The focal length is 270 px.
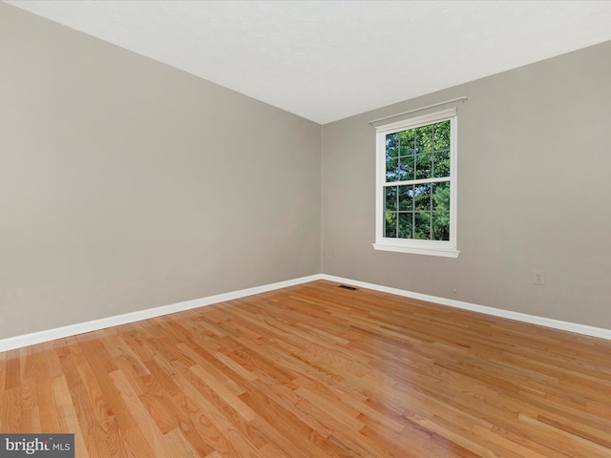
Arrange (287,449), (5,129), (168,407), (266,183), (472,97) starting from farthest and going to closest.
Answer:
1. (266,183)
2. (472,97)
3. (5,129)
4. (168,407)
5. (287,449)

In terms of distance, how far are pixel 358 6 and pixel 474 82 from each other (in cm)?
185

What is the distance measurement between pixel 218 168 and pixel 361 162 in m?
2.11

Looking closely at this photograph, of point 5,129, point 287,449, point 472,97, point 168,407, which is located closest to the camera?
point 287,449

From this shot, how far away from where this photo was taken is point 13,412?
1.44 metres

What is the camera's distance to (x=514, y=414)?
4.78 feet

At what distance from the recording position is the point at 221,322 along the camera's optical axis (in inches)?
108

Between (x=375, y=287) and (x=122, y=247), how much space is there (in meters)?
3.19

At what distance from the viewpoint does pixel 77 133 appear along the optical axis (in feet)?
7.98

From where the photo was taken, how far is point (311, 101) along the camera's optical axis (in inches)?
150

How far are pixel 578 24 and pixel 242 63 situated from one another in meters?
2.95

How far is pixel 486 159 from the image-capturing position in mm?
3078

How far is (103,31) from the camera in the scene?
95.7 inches

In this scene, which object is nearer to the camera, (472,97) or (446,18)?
(446,18)

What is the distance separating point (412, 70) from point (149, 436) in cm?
369

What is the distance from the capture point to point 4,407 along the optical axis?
147cm

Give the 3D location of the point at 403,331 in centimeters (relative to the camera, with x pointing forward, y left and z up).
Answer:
(255, -91, -95)

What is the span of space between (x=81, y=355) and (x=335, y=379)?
1.91 m

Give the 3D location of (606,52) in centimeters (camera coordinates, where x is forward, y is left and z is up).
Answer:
(244, -268, 157)

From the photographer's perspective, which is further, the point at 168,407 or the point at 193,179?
the point at 193,179

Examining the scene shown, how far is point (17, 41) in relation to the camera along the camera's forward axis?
7.13ft

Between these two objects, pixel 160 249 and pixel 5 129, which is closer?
pixel 5 129

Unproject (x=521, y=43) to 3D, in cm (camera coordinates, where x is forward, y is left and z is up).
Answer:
(248, -195, 168)
